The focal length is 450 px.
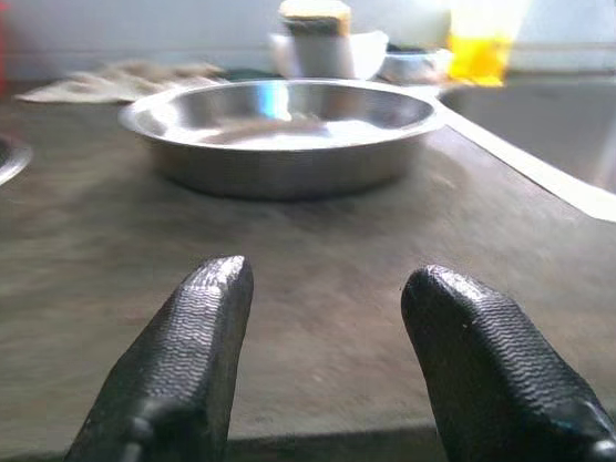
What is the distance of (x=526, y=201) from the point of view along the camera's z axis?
0.222m

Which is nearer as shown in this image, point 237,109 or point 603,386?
point 603,386

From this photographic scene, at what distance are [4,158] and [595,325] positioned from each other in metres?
0.242

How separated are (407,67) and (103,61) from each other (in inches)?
14.91

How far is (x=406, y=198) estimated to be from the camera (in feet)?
0.736

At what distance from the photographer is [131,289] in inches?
6.06

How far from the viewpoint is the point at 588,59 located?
620 millimetres

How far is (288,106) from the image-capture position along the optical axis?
13.19 inches

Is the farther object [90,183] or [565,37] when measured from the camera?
[565,37]

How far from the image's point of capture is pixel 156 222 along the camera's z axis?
7.90 inches

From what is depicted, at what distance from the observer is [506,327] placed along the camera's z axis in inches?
2.79

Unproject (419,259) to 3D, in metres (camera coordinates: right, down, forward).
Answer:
(0.042, 0.011, 0.172)

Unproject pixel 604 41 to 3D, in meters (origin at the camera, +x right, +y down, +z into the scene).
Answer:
(0.397, -0.254, 0.611)

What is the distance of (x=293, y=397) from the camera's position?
4.41 inches

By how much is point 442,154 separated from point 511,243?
116 mm

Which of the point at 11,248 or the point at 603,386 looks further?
the point at 11,248

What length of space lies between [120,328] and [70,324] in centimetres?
1.7

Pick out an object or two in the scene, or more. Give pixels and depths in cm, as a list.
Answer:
- shallow plate (283, 132): 32.3 cm
